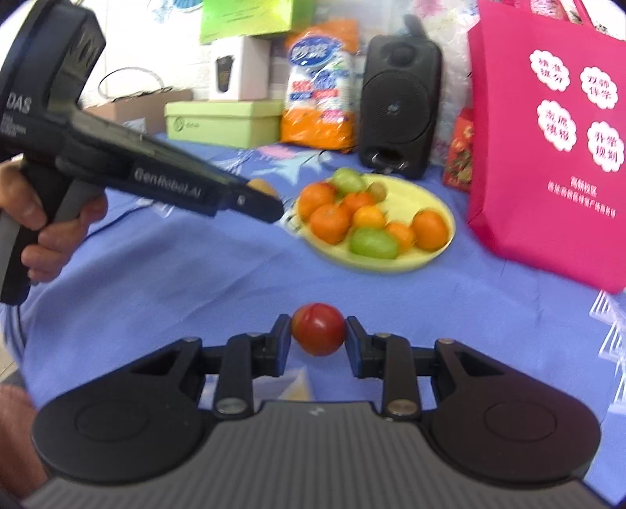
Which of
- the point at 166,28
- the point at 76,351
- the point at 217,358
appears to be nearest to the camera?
the point at 217,358

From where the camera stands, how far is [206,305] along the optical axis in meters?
0.22

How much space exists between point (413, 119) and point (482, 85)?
121 mm

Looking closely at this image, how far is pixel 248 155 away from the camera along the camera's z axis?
48.9 cm

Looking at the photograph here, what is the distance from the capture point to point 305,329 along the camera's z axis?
126mm

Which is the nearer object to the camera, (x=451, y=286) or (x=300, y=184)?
(x=451, y=286)

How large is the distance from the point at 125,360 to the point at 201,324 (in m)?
0.07

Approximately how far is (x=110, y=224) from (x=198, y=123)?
0.34 m

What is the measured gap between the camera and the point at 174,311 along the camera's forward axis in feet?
0.68

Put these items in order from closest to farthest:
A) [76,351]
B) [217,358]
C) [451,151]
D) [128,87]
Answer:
[217,358], [76,351], [451,151], [128,87]

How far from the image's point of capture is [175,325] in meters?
0.20

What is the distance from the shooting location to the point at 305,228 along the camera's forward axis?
0.30 m

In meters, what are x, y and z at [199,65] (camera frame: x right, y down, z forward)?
(-0.327, -0.523, 0.655)

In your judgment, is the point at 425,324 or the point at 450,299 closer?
the point at 425,324

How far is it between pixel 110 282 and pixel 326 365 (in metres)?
0.21

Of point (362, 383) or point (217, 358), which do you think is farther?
point (362, 383)

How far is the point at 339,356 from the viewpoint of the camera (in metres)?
0.18

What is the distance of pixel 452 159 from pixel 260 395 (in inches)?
16.05

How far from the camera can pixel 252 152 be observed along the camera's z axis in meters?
0.50

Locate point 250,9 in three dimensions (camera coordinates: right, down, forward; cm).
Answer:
(-13.1, -48.9, 42.9)

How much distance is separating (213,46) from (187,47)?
0.26m

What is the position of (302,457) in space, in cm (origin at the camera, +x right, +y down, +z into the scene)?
(-0.2, 3.6, 4.2)

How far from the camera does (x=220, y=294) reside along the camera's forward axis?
0.23 meters
